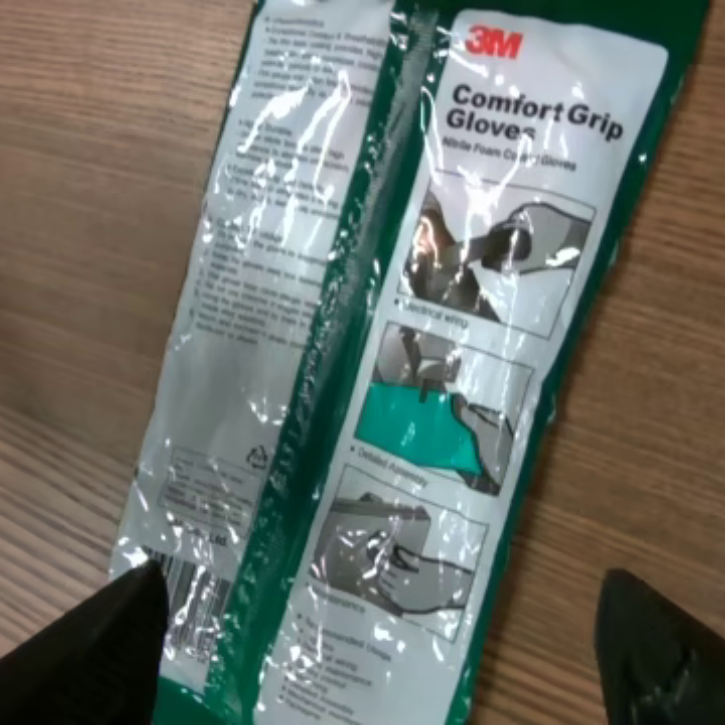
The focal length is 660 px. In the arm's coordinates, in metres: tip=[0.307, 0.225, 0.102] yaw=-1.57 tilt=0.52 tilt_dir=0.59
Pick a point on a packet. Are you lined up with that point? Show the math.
Packet: pixel (335, 564)
Going straight down, the gripper lands at: (483, 482)
Error right in the picture ≈ -0.047 m
Error up in the picture ≈ -0.029 m
Picture right, in the arm's axes = (cos(yaw), sin(yaw)) = (cos(-1.57), sin(-1.57)) = (0.001, -1.000)
Picture up, in the arm's axes = (-sin(yaw), cos(yaw)) = (1.000, 0.001)
Move = error right × picture right + error up × picture up = -0.047 × (0.001, -1.000) + (-0.029) × (1.000, 0.001) = (-0.029, 0.047) m
New position = tip + move = (0.307, 0.225) + (-0.029, 0.047) = (0.278, 0.272) m
Length of the move = √((-0.029)² + 0.047²) = 0.055 m
Lined up (within 0.02 m)? 0.055 ≥ 0.02, so no
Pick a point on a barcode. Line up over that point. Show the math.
Barcode: pixel (196, 591)
Going straight down, the gripper lands at: (483, 482)
Error right in the picture ≈ -0.099 m
Error up in the picture ≈ -0.044 m
Picture right, in the arm's axes = (cos(yaw), sin(yaw)) = (cos(-1.57), sin(-1.57)) = (0.001, -1.000)
Picture up, in the arm's axes = (-sin(yaw), cos(yaw)) = (1.000, 0.001)
Move = error right × picture right + error up × picture up = -0.099 × (0.001, -1.000) + (-0.044) × (1.000, 0.001) = (-0.044, 0.099) m
New position = tip + move = (0.307, 0.225) + (-0.044, 0.099) = (0.263, 0.324) m
Length of the move = √((-0.044)² + 0.099²) = 0.108 m
Lined up already (within 0.02 m)? 0.108 ≥ 0.02, so no
